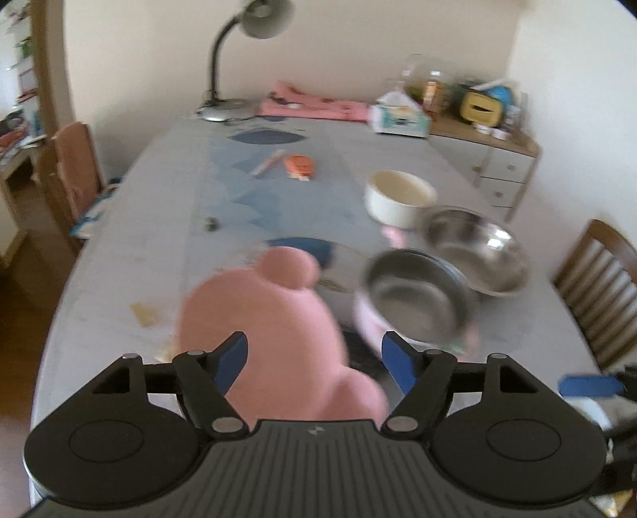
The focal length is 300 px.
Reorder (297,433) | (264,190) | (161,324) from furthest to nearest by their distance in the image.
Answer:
1. (264,190)
2. (161,324)
3. (297,433)

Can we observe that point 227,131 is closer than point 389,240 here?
No

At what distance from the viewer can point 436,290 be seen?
33.2 centimetres

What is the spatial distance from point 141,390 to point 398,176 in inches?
20.08

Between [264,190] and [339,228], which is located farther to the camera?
[264,190]

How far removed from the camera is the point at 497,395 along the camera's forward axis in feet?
0.21

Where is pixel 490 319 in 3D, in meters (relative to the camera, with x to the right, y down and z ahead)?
(0.243, 0.076, 0.360)

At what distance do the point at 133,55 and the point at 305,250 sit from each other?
1000mm

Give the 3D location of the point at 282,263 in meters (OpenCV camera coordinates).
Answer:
(-0.040, -0.002, 0.357)

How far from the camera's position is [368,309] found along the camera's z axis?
0.27m

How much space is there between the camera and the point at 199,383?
76mm

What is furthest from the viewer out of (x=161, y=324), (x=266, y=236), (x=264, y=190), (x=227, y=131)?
(x=227, y=131)

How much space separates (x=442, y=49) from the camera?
0.90 m

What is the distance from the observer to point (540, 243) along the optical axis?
39.99 inches

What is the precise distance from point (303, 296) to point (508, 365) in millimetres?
263

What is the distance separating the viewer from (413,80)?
34.87 inches

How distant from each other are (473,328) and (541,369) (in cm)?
17.5

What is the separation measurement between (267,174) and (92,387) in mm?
536

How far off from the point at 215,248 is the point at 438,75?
0.91 metres

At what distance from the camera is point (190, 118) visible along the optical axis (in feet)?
2.57

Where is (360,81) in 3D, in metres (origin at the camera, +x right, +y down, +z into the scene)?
(0.173, -0.699, 0.980)

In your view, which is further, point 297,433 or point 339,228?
point 339,228

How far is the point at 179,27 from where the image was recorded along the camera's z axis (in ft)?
2.26
